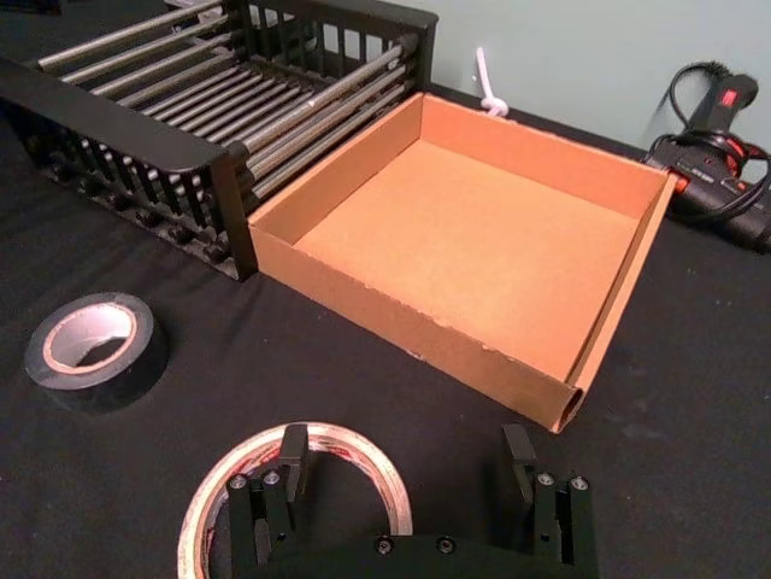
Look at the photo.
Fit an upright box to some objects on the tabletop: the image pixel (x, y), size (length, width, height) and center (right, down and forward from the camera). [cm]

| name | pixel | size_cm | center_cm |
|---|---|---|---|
| black tape roll | [99, 352] | [6.0, 5.6, 2.5] | [-14.4, 3.3, 24.0] |
| brown cardboard box | [506, 257] | [20.4, 19.9, 3.8] | [5.6, -4.3, 30.6] |

